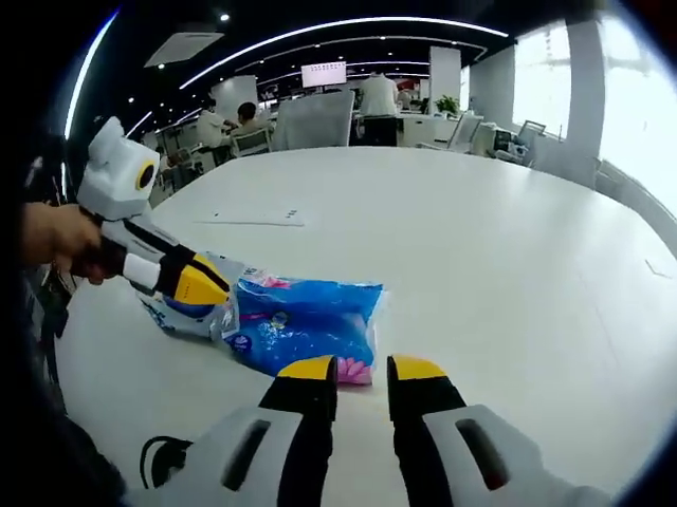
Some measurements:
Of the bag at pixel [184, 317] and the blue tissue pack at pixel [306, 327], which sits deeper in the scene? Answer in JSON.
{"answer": "bag"}
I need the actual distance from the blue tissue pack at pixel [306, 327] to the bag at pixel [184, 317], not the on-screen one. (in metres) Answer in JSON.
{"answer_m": 0.170}
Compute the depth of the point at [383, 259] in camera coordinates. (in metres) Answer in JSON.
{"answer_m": 0.282}
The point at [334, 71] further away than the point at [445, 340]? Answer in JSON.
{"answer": true}
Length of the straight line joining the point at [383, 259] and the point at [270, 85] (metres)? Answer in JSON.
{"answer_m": 3.801}
